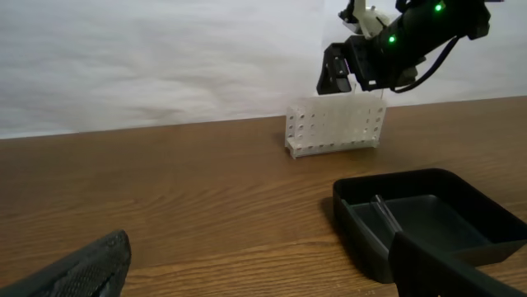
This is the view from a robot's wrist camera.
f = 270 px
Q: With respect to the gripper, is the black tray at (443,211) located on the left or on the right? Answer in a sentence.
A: Relative to my fingers, the black tray at (443,211) is on my right.
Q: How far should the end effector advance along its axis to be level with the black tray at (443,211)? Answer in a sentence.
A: For the fingertips to be even with the black tray at (443,211), the arm must advance 23.2 centimeters.
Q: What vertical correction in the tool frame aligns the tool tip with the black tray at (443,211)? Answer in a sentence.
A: In the end effector's frame, the vertical correction needed to align with the black tray at (443,211) is 16.5 centimeters down.
